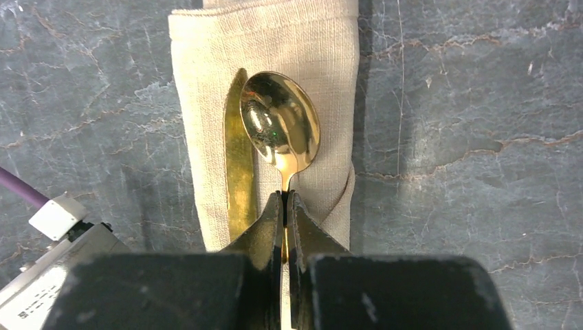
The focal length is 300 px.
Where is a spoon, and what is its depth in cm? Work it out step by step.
Location: (278, 111)
Edges: (255, 73), (306, 167)
Apparent size = √((306 - 255)² + (167 - 73)²) = 107 px
True size ≈ 4.4 cm
Distance = focal length · true size / apparent size = 300 · 4.4 / 107 = 12.3 cm
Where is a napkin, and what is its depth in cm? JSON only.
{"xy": [288, 37], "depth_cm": 12.9}
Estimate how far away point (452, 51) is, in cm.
13.2
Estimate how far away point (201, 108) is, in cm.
14.2
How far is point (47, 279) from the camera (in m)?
0.129
